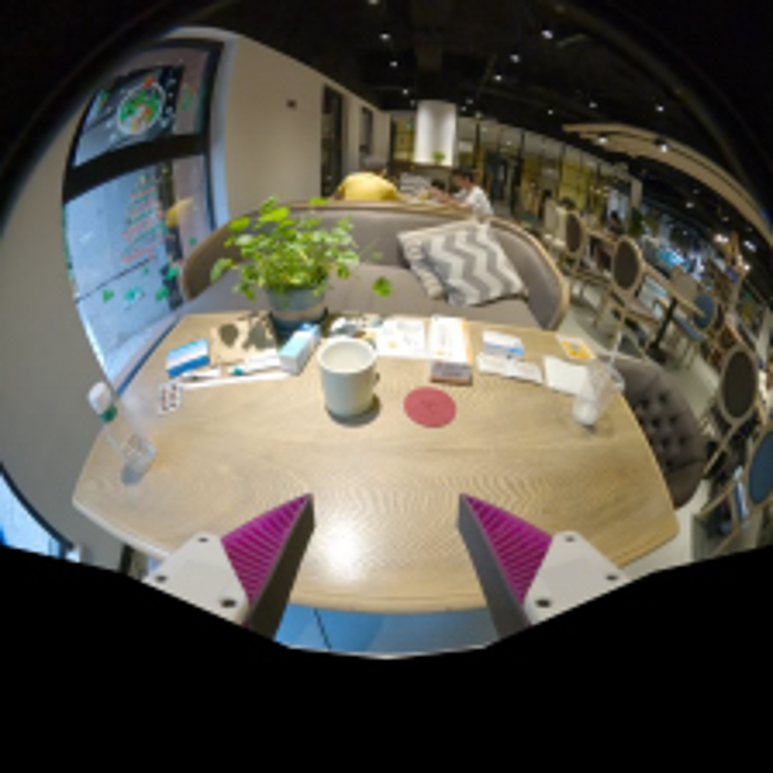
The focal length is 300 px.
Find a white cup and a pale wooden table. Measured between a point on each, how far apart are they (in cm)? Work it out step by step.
White cup: pixel (350, 377), depth ≈ 41.6 cm
Pale wooden table: pixel (346, 484), depth ≈ 39.1 cm
Difference across the image ≈ 14.5 cm
Depth difference = 41.6 − 39.1 = 2.5 cm
Straight-line distance = √(difference across the image² + depth difference²) = √(14.5² + 2.5²) = 14.7 cm
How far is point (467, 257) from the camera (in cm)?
123.8
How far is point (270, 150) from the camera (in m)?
1.689
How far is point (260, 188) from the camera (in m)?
1.755
